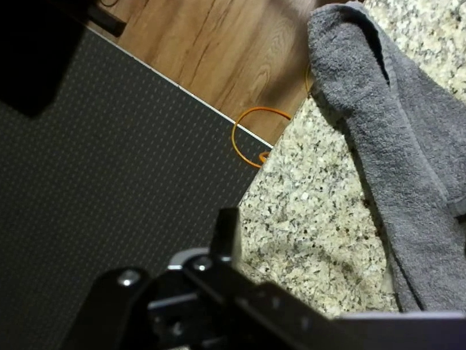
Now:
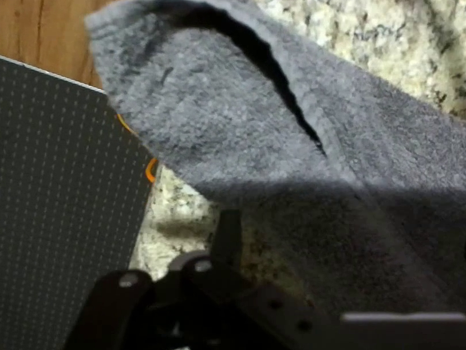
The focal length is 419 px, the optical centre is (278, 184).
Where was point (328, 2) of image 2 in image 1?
[406, 34]
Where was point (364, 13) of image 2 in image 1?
[422, 42]
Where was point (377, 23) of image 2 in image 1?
[427, 48]
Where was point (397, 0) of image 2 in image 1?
[439, 39]
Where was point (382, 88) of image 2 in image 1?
[423, 75]
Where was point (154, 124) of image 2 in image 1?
[324, 55]
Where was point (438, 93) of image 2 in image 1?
[453, 89]
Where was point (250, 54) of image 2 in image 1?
[368, 37]
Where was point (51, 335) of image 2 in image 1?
hidden
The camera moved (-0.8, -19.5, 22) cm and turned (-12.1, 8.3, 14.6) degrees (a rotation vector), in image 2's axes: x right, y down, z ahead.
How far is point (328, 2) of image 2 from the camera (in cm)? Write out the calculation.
Same point in image 1: (406, 34)
Lens distortion: small
With the camera's turn undone = (406, 34) rotated by (12.1, -8.3, -14.6) degrees = (296, -92)
Parallax in y = -92 - 2 = -94 px
Pixels from centre = -92 - 184 = -276 px
Depth = (focal length × move down - pixels from centre × move ahead) / parallax = (419 × (-19.5) - (-276) × 22) / (-94) = (-8170.5 - (-6072)) / (-94) = -2098.5 / (-94) = 22.3 cm
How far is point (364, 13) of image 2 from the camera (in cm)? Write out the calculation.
Same point in image 1: (422, 42)
Lens distortion: small
With the camera's turn undone = (422, 42) rotated by (12.1, -8.3, -14.6) degrees = (315, -86)
Parallax in y = -86 - 13 = -99 px
Pixels from centre = -86 - 184 = -270 px
Depth = (focal length × move down - pixels from centre × move ahead) / parallax = (419 × (-19.5) - (-270) × 22) / (-99) = (-8170.5 - (-5940)) / (-99) = -2230.5 / (-99) = 22.5 cm
